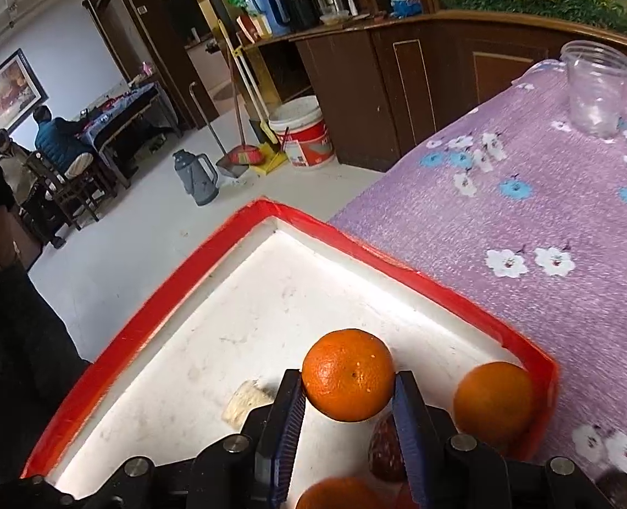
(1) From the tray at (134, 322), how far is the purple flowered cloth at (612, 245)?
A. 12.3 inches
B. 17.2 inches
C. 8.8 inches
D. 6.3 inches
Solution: A
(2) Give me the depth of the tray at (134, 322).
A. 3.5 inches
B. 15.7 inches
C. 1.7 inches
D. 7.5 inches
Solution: D
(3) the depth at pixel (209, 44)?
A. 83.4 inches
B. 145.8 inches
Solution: B
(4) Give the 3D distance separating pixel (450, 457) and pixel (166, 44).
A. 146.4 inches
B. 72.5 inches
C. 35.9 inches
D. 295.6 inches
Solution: A
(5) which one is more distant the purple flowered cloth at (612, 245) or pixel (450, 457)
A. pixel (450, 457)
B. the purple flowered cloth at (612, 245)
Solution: B
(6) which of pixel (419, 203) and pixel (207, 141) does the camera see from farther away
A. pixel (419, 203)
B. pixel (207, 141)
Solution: B
